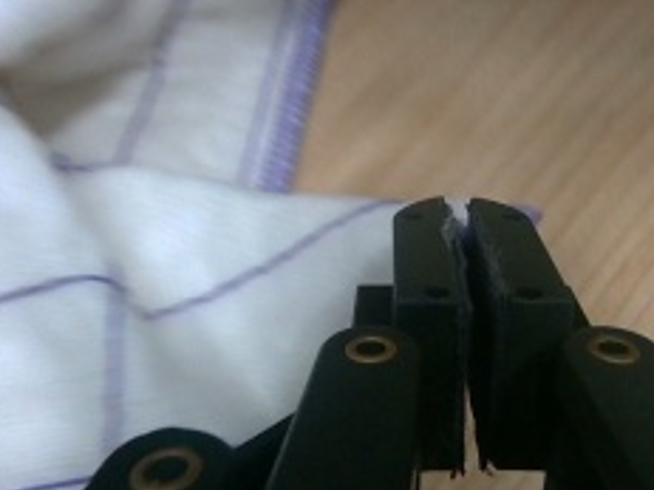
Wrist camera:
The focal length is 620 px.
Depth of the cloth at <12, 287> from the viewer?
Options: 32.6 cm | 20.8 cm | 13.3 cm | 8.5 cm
13.3 cm
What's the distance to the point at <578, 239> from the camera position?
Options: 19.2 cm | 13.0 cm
13.0 cm
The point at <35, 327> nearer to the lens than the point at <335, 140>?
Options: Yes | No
Yes
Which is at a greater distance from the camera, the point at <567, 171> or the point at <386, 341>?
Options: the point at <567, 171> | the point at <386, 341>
the point at <567, 171>
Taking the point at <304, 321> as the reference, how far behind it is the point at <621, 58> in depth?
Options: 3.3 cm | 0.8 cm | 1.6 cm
3.3 cm
